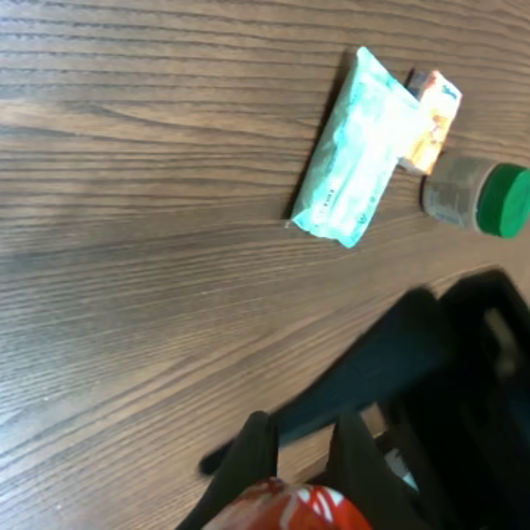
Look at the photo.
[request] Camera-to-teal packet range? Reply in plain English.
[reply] The camera sees the teal packet at a depth of 343 millimeters.
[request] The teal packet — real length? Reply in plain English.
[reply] Tip to tip, the teal packet measures about 126 millimeters.
